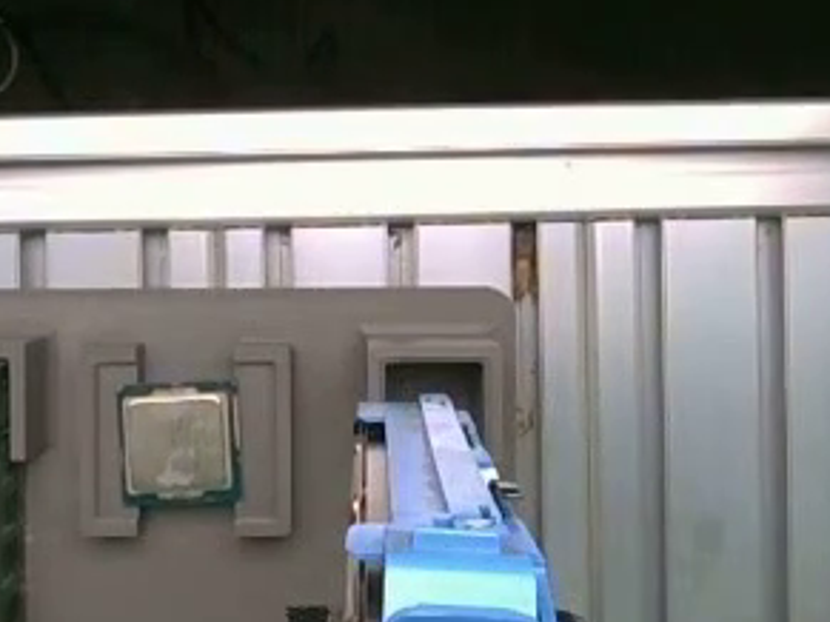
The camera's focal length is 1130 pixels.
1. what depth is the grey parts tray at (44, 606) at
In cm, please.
35.6 cm
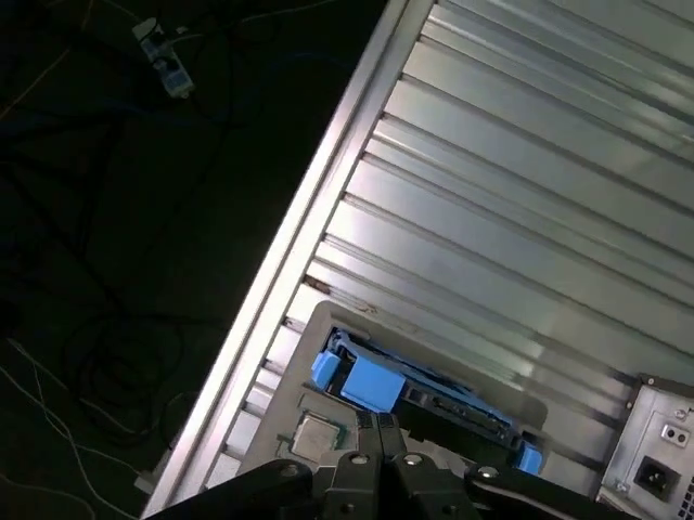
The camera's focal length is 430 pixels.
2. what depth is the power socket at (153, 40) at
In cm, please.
119.1 cm
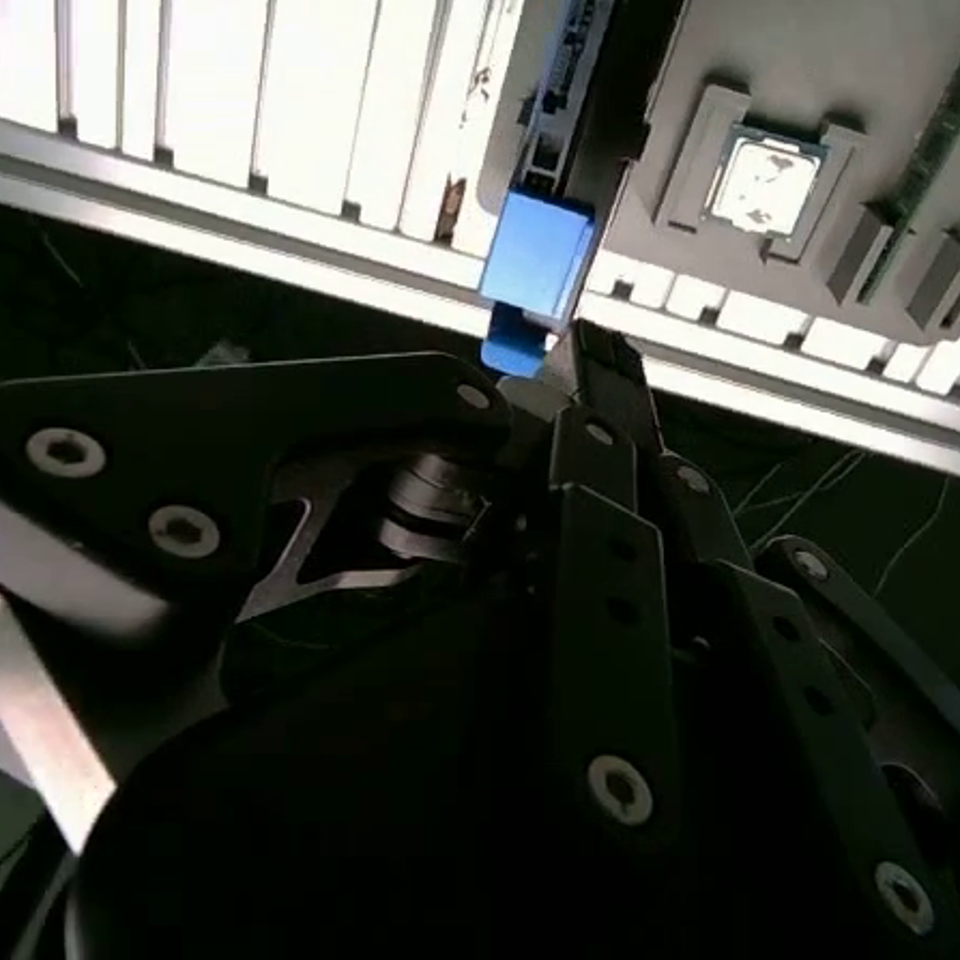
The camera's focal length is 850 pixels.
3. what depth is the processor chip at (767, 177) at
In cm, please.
31.7 cm
